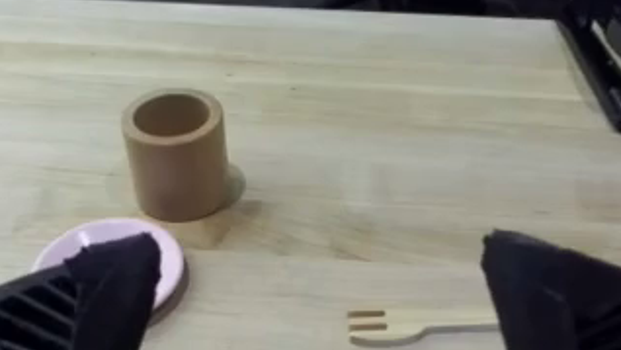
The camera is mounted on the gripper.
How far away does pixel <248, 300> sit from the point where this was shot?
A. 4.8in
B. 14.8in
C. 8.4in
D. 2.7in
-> B
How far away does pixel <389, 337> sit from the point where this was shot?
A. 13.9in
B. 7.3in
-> A
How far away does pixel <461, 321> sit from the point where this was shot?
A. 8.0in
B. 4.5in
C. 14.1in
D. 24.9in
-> C
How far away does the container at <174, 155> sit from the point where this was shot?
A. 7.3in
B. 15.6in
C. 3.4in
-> B
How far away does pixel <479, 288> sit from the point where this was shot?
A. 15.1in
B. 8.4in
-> A
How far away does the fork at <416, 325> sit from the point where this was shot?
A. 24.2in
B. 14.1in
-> B
